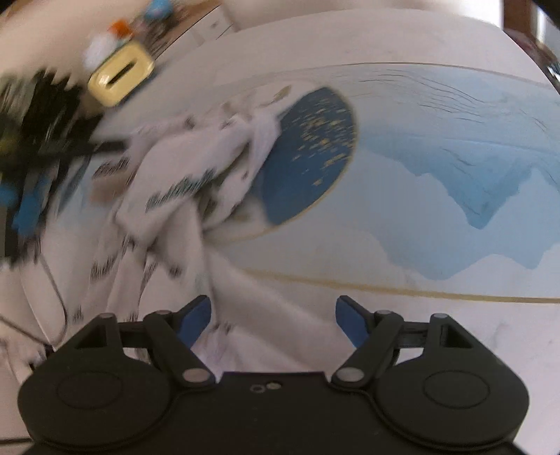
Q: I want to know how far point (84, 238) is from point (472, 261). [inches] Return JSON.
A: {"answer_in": 17.1}
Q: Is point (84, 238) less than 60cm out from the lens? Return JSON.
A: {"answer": true}
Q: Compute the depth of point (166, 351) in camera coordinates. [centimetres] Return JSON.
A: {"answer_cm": 6.5}
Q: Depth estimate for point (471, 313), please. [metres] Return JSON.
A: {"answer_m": 0.126}
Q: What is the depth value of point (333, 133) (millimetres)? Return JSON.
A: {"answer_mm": 213}
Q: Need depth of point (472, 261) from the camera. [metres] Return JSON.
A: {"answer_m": 0.137}
